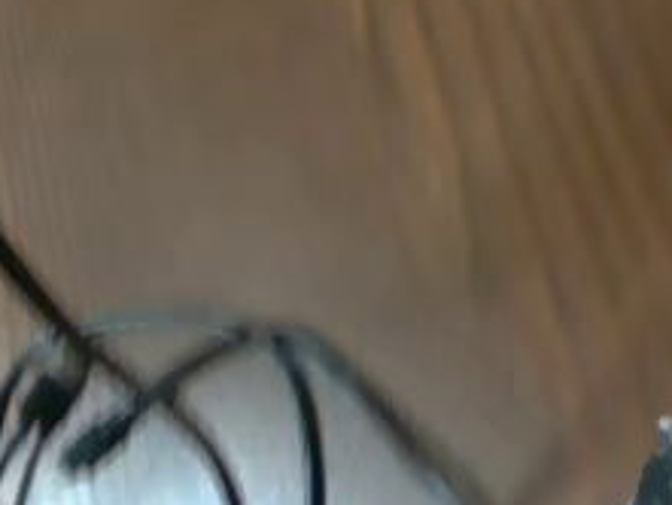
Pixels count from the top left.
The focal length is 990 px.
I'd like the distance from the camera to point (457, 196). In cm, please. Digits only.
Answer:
34
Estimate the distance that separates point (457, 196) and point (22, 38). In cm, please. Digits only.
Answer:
21
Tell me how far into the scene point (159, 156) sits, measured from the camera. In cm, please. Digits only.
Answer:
38
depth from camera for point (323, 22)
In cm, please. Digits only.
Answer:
37
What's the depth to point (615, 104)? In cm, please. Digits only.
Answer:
33
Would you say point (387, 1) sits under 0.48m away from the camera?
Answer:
yes
